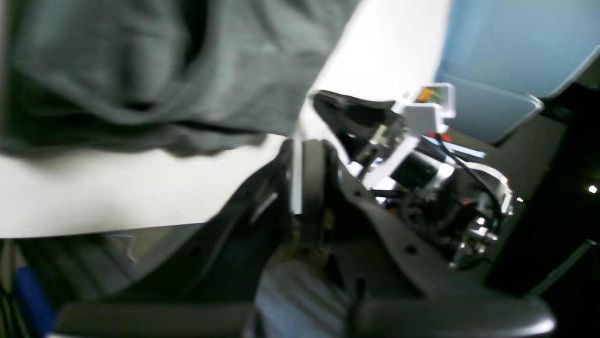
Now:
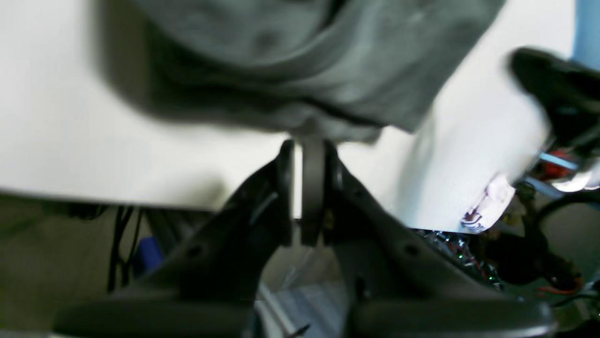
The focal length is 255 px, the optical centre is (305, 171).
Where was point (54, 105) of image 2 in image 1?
out of view
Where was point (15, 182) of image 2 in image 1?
out of view
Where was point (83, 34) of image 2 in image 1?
out of view
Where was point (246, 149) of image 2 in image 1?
[123, 169]
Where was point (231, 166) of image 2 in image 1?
[108, 186]
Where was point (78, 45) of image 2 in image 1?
out of view
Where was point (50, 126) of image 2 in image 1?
out of view
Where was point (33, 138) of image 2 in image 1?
out of view
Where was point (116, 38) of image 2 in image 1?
out of view
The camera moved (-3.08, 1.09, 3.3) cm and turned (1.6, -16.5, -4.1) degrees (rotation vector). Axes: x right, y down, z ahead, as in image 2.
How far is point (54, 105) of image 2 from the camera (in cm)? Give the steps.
Match in image 1: out of view, so can't triangulate
Estimated depth ≈ 10.0 cm
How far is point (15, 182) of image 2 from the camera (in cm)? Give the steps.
Match in image 1: out of view, so can't triangulate
Estimated depth ≈ 10.3 cm
